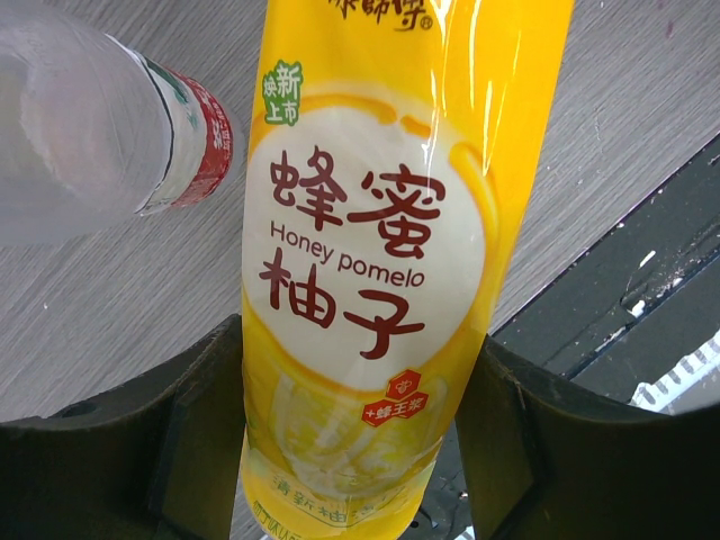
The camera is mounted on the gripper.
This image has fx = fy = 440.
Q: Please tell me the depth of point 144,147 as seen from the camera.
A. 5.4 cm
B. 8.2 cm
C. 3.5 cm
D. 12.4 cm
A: D
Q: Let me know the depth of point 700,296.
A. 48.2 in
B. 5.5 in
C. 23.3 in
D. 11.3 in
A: D
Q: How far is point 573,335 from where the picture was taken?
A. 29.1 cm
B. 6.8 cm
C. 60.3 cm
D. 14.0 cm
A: A
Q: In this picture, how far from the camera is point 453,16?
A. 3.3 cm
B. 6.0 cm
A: B
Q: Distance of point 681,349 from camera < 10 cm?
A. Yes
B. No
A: B
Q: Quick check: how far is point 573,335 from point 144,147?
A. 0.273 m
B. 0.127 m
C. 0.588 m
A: A
